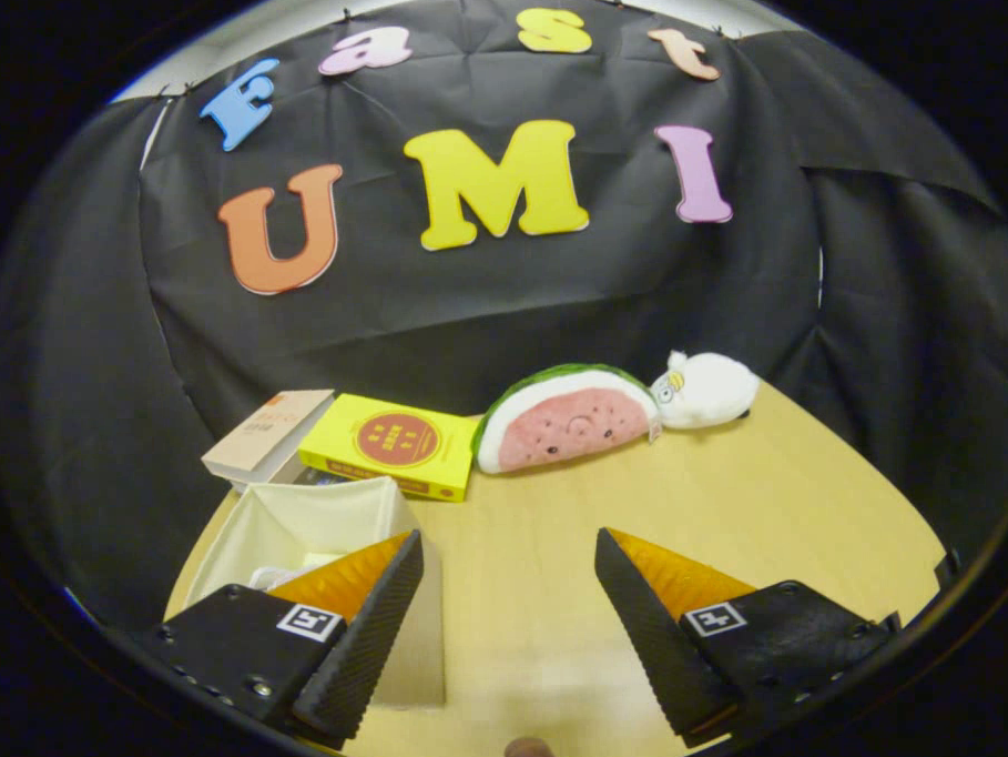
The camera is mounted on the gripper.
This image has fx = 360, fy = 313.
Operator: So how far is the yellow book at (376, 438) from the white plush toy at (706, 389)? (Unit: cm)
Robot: 53.1cm
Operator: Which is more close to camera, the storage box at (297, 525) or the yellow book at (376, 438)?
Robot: The storage box
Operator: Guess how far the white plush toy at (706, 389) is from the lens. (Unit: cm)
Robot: 52.2cm
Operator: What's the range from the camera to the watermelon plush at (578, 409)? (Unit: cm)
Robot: 50.6cm
